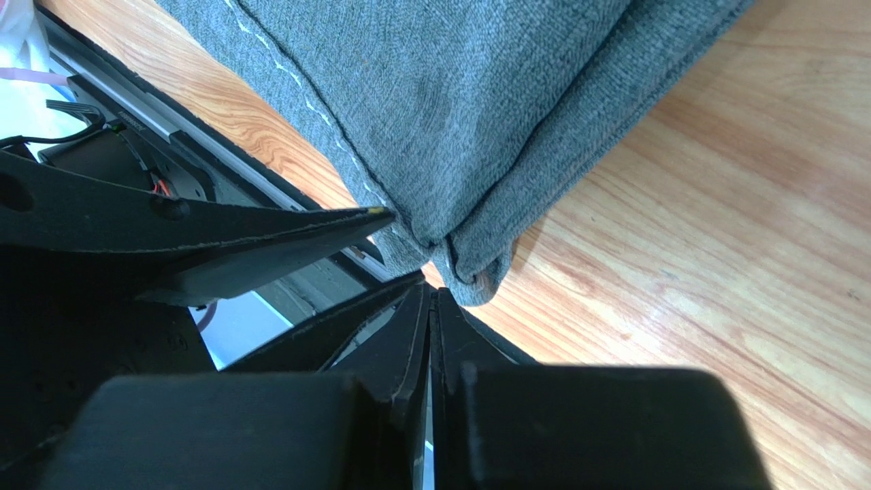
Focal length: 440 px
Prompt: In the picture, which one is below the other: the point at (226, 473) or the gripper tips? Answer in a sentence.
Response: In the picture, the point at (226, 473) is below the gripper tips.

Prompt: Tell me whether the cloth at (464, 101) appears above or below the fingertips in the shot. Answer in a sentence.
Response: The cloth at (464, 101) appears above the fingertips in the shot.

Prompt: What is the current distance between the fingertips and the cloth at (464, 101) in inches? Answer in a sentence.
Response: That's about 2.5 in.

